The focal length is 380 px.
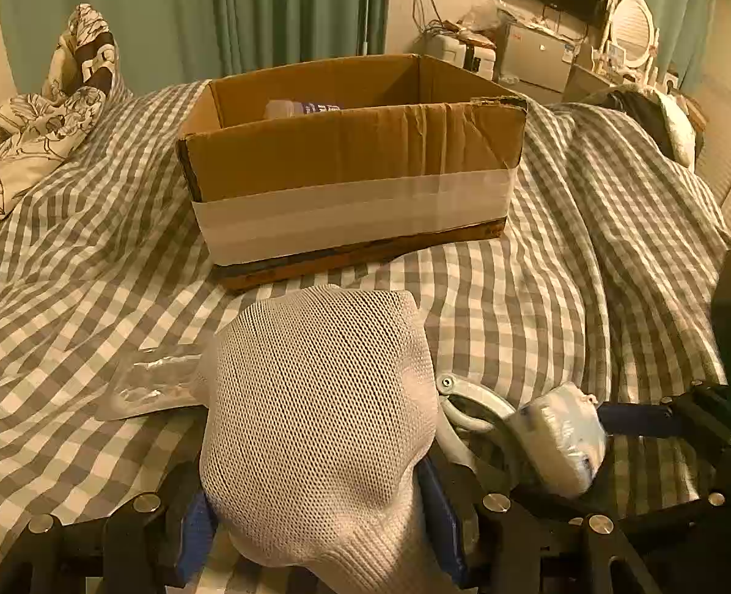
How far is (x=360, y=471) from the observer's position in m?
0.074

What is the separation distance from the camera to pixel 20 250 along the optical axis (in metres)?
0.231

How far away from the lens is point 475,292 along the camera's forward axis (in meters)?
0.239

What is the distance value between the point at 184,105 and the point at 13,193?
276mm

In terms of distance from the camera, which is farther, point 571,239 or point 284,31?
point 284,31

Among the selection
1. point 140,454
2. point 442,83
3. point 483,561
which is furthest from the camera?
point 442,83

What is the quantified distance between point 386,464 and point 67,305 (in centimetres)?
24.1

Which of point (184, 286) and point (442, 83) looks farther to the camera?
point (442, 83)

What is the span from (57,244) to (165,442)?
24.6cm

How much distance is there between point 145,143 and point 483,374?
1.407ft

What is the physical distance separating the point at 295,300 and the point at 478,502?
0.227ft

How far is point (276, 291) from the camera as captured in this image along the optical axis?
24.7 cm

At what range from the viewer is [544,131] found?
0.463 metres

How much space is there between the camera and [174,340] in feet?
0.667

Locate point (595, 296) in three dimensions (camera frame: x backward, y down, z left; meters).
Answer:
(-0.255, -0.005, -0.181)

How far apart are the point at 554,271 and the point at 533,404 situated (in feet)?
0.519

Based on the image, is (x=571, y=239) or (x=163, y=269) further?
(x=571, y=239)

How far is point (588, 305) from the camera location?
0.259 m

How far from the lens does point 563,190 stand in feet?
1.154

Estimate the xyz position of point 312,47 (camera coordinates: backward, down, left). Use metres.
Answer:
(-1.790, -1.435, 0.252)

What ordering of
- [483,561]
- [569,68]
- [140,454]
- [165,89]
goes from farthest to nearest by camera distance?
[569,68]
[165,89]
[140,454]
[483,561]

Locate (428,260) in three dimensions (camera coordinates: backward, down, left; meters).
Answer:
(-0.246, -0.024, -0.042)

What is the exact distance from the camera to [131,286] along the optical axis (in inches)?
8.67
